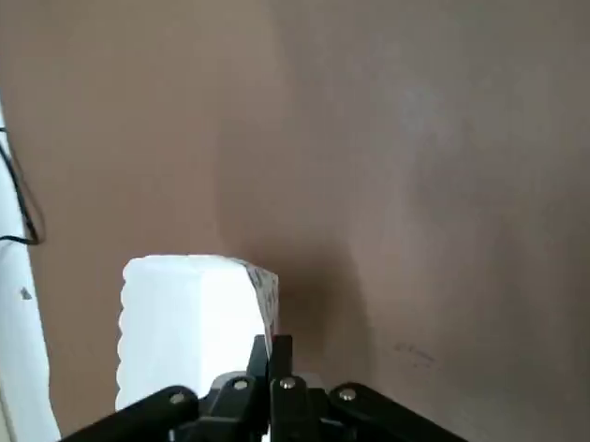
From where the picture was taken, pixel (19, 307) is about 392 mm away.
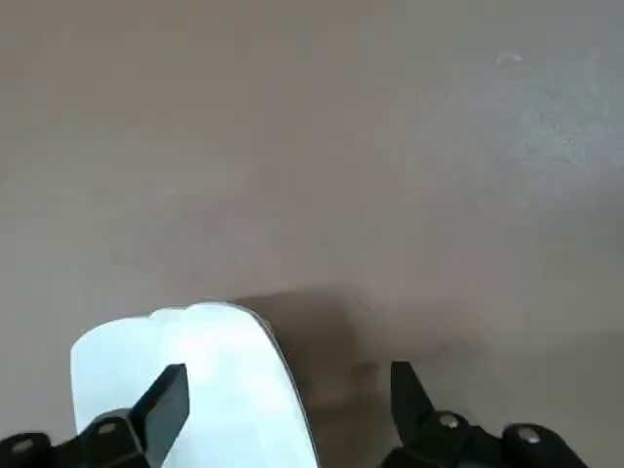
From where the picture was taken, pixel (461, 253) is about 171 mm away.
